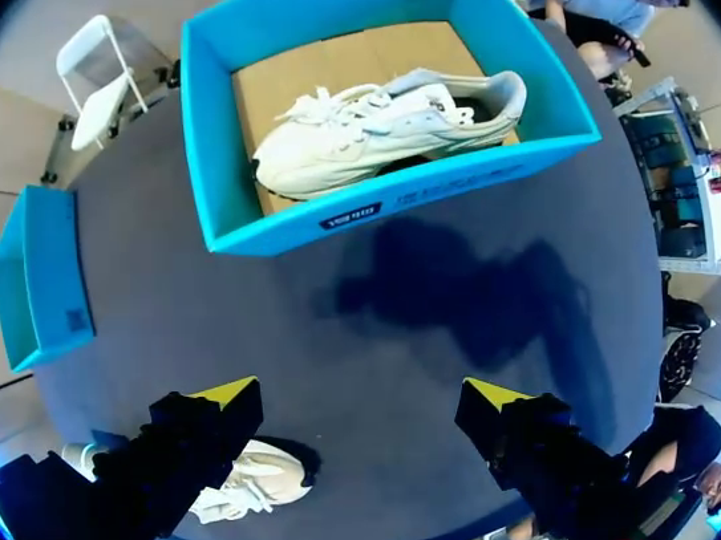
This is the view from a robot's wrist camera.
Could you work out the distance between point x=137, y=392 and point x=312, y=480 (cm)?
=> 33.2 centimeters
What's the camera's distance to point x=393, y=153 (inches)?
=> 9.5 inches
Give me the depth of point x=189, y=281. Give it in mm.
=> 325 millimeters
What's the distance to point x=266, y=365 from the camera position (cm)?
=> 32.7 centimeters
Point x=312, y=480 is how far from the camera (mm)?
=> 285 millimeters
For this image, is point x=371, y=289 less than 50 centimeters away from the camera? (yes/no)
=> Yes
